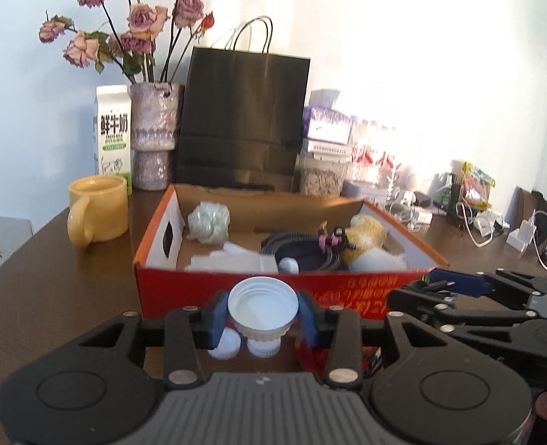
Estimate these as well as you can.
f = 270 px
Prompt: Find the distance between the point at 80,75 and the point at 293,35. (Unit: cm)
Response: approx. 57.1 cm

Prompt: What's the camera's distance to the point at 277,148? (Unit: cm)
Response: approx. 57.5 cm

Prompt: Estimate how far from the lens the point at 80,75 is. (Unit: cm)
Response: approx. 52.0 cm

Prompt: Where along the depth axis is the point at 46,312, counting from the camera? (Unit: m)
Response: approx. 0.197 m

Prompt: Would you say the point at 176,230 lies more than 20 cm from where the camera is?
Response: yes

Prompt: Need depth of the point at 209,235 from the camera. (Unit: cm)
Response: approx. 37.0 cm

